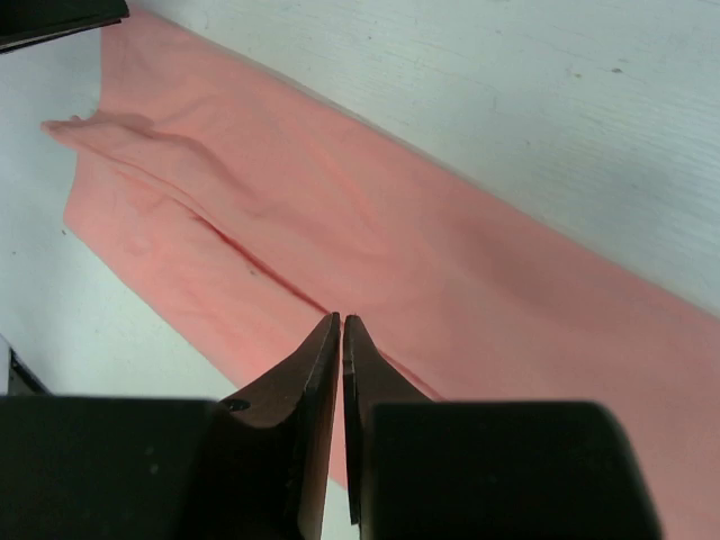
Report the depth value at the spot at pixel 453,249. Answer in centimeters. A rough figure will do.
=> 24 centimeters.
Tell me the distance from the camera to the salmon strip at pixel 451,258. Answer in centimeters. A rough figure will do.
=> 24 centimeters.
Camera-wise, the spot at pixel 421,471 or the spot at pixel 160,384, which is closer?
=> The spot at pixel 421,471.
